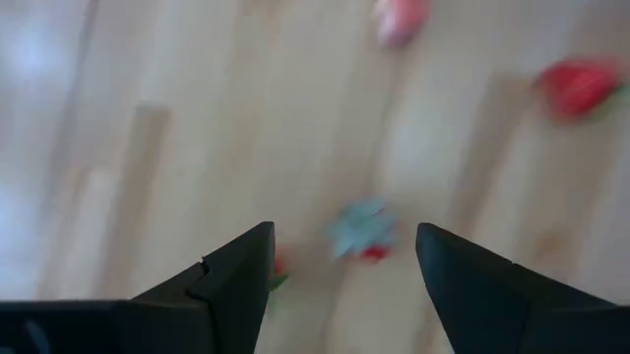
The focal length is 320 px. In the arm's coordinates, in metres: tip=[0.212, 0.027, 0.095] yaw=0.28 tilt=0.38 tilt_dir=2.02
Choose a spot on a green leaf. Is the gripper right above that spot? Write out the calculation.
Green leaf: at (359, 233)
Where the gripper would land: (344, 213)
Offset right in the image ≈ 0.010 m
Offset up in the image ≈ -0.013 m
Image right, in the arm's axes = (cos(yaw), sin(yaw)) = (cos(0.28), sin(0.28)) = (0.961, 0.276)
Image up, in the arm's axes = (-sin(yaw), cos(yaw)) = (-0.276, 0.961)
Move = offset right × image right + offset up × image up = 0.010 × (0.961, 0.276) + (-0.013) × (-0.276, 0.961) = (0.013, -0.010) m
Goal = tip + move = (0.212, 0.027) + (0.013, -0.010) = (0.225, 0.017) m
Length of the move = √(0.013² + (-0.010)²) = 0.016 m
Lined up (within 0.02 m)? 0.016 < 0.02, so yes
